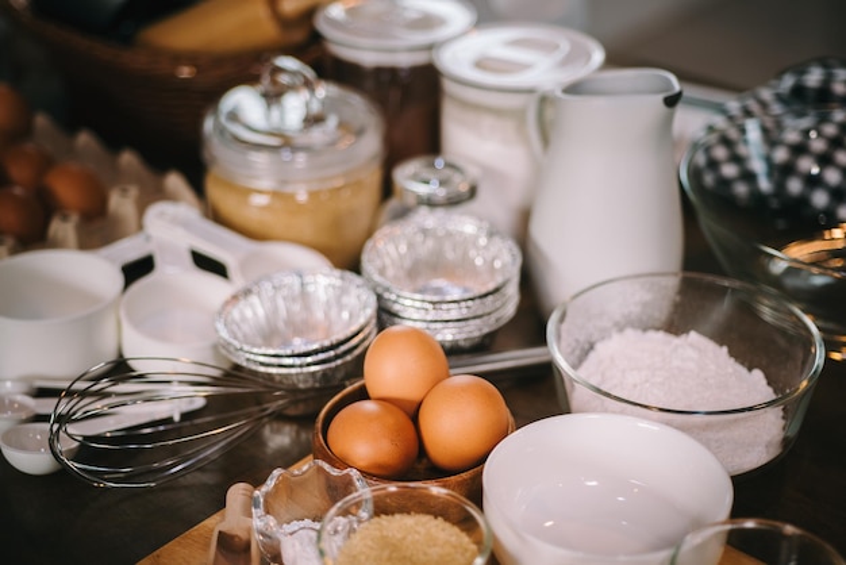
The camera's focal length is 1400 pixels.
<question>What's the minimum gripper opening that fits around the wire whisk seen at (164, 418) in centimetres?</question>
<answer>6.7</answer>
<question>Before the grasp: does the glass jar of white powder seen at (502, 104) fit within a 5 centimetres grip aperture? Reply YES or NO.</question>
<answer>NO.</answer>
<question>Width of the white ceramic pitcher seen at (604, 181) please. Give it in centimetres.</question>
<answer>8.4</answer>
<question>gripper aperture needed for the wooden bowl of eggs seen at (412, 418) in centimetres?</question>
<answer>9.7</answer>
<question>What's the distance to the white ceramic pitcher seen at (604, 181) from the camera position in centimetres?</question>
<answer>81.7</answer>
